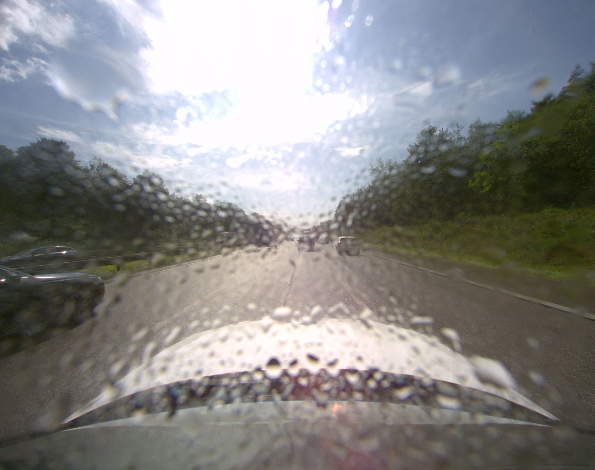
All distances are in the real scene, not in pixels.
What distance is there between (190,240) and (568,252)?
222 feet

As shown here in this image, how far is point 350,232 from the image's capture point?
69743 millimetres

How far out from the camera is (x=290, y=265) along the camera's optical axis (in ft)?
38.0

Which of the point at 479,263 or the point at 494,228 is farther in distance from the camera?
the point at 494,228

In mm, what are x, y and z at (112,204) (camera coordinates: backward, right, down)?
(-45547, -38675, -5991)

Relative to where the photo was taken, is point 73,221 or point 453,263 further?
point 73,221

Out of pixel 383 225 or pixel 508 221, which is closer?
pixel 508 221

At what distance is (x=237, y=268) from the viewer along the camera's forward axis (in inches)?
410

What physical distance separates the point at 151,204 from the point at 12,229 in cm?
1978

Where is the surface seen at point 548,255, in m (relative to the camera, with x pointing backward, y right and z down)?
(-10.57, 11.72, 1.03)

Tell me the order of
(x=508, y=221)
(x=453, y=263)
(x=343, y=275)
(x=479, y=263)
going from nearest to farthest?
(x=343, y=275) < (x=453, y=263) < (x=479, y=263) < (x=508, y=221)

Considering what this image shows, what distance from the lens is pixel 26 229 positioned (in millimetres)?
27791

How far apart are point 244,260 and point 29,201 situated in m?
38.4

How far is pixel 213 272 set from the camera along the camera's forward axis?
9138 mm

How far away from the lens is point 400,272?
28.7 ft

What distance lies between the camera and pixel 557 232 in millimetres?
11204

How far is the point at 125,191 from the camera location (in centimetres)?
4617

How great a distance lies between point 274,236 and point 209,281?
18.8m

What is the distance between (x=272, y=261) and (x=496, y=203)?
20346mm

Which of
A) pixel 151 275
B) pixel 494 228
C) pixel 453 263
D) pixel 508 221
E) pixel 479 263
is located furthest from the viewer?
pixel 494 228

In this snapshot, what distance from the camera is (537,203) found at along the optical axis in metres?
15.9

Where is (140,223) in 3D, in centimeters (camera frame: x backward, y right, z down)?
(-4387, -3175, -193)

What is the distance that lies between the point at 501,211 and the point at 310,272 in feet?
67.0
